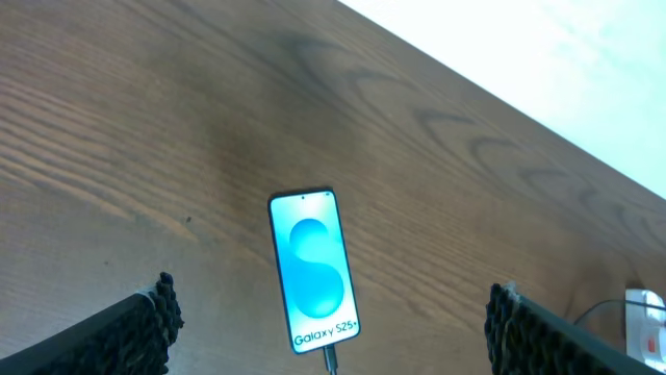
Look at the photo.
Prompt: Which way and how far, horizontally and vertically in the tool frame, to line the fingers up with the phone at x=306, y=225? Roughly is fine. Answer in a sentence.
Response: The alignment correction needed for the phone at x=306, y=225 in the tool frame is 3 cm to the left and 12 cm down.

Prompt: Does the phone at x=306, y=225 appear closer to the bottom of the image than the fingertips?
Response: No.

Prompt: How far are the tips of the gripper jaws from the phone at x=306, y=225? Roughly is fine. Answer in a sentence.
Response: Measured from the fingertips, the phone at x=306, y=225 is 26 cm away.

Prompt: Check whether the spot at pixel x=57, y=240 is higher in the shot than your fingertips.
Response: Yes.

